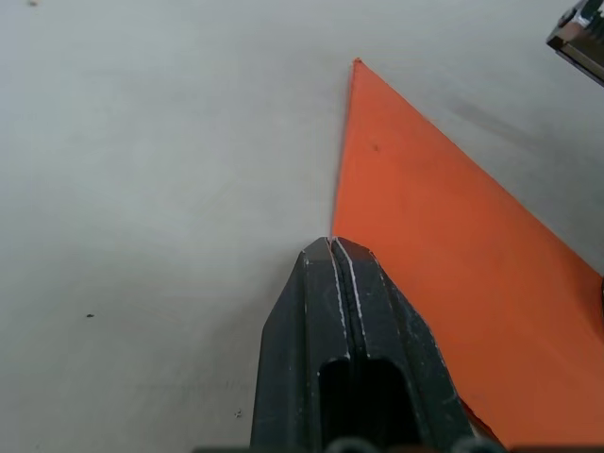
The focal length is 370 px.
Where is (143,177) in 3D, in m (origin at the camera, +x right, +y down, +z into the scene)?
(-0.045, -0.014, 0.105)

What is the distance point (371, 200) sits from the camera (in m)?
0.115

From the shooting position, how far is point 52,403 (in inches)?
2.91

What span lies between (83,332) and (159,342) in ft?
0.055

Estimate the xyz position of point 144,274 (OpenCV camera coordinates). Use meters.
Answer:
(-0.038, 0.012, 0.090)

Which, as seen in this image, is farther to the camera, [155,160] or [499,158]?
[499,158]

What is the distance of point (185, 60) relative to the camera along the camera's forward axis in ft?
0.442

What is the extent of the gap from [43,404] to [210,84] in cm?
10.5

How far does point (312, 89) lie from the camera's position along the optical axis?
14.0cm

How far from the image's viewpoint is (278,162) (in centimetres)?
11.8

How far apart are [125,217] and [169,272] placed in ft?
0.067

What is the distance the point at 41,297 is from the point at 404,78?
0.486ft

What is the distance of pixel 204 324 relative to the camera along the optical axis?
8.7cm

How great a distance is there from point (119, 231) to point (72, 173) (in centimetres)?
2.4

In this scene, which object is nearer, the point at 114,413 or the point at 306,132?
the point at 114,413

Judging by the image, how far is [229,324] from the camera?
8.8 cm

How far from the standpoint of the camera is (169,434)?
0.244 ft

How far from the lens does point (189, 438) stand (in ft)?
0.245

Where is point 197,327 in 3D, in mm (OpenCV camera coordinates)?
(-24, 24, 87)

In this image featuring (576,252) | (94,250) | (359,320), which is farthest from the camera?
(576,252)

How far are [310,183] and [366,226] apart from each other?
22 mm

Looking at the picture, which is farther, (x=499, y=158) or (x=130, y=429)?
(x=499, y=158)

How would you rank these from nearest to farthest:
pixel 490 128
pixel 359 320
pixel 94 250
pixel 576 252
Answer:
1. pixel 359 320
2. pixel 94 250
3. pixel 576 252
4. pixel 490 128
